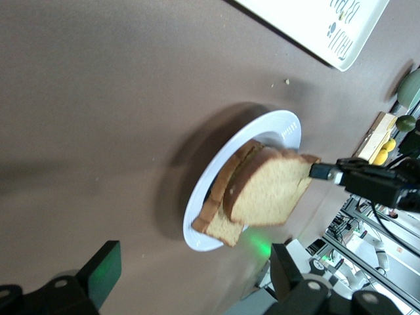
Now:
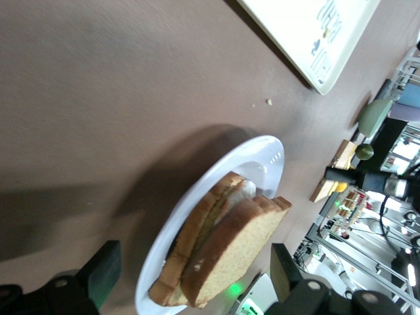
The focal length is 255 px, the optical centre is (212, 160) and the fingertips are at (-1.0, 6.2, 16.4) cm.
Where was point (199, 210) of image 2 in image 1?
[227, 168]
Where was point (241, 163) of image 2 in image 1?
[260, 132]
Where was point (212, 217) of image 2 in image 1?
[237, 174]
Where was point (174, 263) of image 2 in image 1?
[209, 205]
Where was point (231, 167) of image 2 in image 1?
[252, 135]
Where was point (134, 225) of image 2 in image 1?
[181, 178]
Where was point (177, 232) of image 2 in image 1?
[210, 184]
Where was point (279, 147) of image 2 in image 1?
[295, 120]
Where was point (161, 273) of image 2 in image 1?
[200, 212]
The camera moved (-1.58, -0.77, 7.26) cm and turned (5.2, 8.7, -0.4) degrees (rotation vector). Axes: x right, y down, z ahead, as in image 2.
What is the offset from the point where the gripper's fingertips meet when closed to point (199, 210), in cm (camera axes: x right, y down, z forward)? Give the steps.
Same point in image 1: (227, 168)
Lens distortion: small
With the camera's turn undone = (227, 168) rotated by (-5.2, -8.7, 0.4) degrees = (188, 191)
Shift in y = 191 - 210 = -19 px
Pixels from centre = 191 - 160 = 31 px
Depth = (focal length * move down - pixels from centre * move ahead) / shift = (255 * (-0.77) - 31 * 7.26) / (-19) = (-196.35 - 225.06) / (-19) = -421.41 / (-19) = 22.2 cm
Right of the camera = (x - centre x) * depth / focal length = (199 - 212) * 22.2 / 255 = -1.1 cm
Down from the camera = (y - centre y) * depth / focal length = (210 - 160) * 22.2 / 255 = 4.4 cm
Offset = (right, down, depth) - fingertips = (-1.1, 4.4, 22.2) - (-1.0, 6.2, 16.4) = (-0.1, -1.8, 5.8) cm
Between the fingers? no
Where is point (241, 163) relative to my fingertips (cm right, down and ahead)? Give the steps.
Same point in image 1: (260, 132)
Lens distortion: small
With the camera's turn undone = (260, 132) rotated by (-5.2, -8.7, 0.4) degrees = (221, 156)
Shift in x = 221 - 241 = -20 px
Pixels from centre = 221 - 212 = 9 px
Depth = (focal length * move right - pixels from centre * move ahead) / shift = (255 * (-1.58) - 9 * 7.26) / (-20) = (-402.9 - 65.34) / (-20) = -468.24 / (-20) = 23.4 cm
Right of the camera = (x - centre x) * depth / focal length = (241 - 212) * 23.4 / 255 = 2.7 cm
Down from the camera = (y - centre y) * depth / focal length = (163 - 160) * 23.4 / 255 = 0.3 cm
Offset = (right, down, depth) - fingertips = (2.7, 0.3, 23.4) - (-1.0, 6.2, 16.4) = (3.7, -5.9, 7.0) cm
Between the fingers? no
